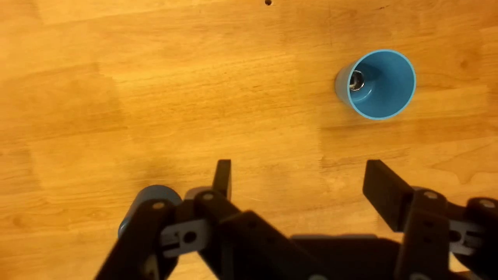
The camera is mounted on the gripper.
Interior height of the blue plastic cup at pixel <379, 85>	3.0 in
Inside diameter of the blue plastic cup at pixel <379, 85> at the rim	2.6 in
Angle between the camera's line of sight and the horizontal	78 deg
